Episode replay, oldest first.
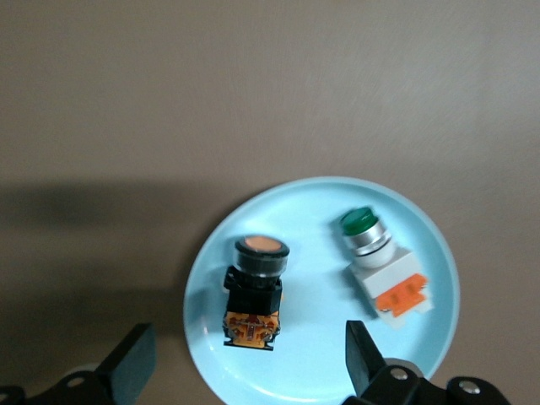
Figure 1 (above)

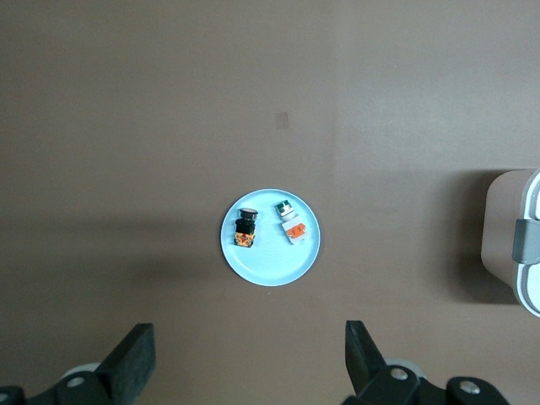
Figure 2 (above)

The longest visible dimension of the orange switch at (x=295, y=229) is 7.9 centimetres.
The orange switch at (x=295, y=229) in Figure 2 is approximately 3.6 centimetres in width.
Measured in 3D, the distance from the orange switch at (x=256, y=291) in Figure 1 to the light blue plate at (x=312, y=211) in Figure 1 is 6.4 centimetres.
